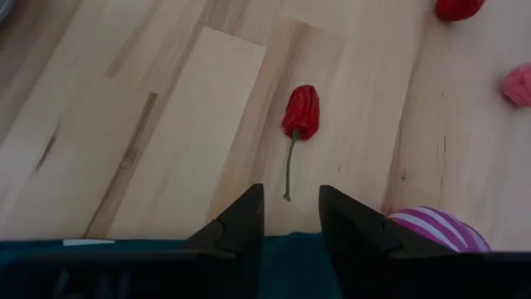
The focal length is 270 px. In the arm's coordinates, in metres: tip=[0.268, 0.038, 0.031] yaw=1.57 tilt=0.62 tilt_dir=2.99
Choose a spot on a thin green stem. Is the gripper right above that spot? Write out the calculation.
Thin green stem: at (297, 132)
Going straight down, the gripper lands at: (278, 206)
Error right in the image ≈ 0.010 m
Error up in the image ≈ 0.041 m
Image right, in the arm's axes = (cos(yaw), sin(yaw)) = (cos(1.57), sin(1.57)) = (0.001, 1.000)
Image up, in the arm's axes = (-sin(yaw), cos(yaw)) = (-1.000, 0.001)
Move = error right × image right + error up × image up = 0.010 × (0.001, 1.000) + 0.041 × (-1.000, 0.001) = (-0.041, 0.010) m
Goal = tip + move = (0.268, 0.038) + (-0.041, 0.010) = (0.227, 0.048) m
Distance to move = √((-0.041)² + 0.010²) = 0.042 m
Lined up (within 0.02 m)? 0.042 ≥ 0.02, so no
